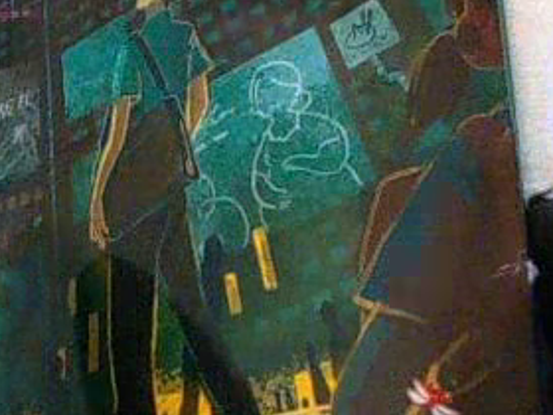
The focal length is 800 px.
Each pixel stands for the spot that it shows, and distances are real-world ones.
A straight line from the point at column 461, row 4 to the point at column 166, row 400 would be 6 cm long.
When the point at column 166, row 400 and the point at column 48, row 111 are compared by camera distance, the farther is the point at column 48, row 111.
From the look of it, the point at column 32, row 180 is 12 cm from the camera.
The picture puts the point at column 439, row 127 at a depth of 10 cm.
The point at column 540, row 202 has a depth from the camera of 10 cm.
